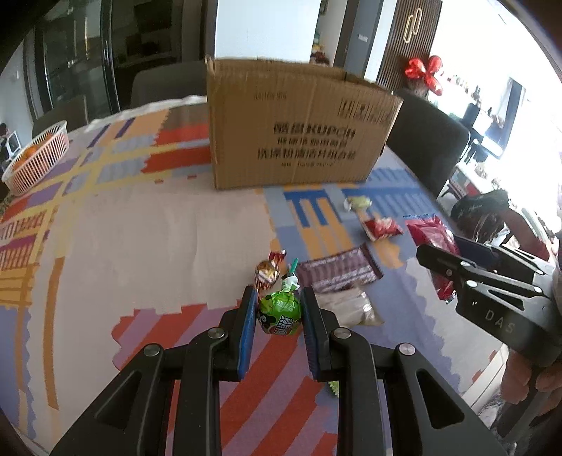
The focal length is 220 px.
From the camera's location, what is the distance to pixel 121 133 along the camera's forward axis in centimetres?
36.4

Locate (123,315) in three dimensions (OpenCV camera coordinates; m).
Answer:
(-0.147, 0.073, 0.157)

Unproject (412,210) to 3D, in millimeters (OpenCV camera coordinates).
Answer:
(216, -46, 297)

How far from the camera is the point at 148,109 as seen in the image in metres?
0.45

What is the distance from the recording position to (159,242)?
21.0 centimetres

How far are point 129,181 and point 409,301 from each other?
0.41 metres

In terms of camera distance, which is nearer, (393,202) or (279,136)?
(279,136)

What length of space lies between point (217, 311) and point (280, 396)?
9.2 cm

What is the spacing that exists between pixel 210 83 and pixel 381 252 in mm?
258

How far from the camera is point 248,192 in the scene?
270mm

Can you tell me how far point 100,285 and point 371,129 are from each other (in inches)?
14.35

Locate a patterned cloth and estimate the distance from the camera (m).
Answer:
(141, 224), 0.221 m

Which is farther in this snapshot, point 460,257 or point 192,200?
point 192,200

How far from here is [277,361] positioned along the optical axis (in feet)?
0.52

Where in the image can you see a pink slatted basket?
(38, 158)

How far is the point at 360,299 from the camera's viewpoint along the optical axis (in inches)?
6.75

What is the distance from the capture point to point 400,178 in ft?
1.15

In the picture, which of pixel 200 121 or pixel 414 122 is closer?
pixel 200 121

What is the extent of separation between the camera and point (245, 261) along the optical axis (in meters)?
0.21
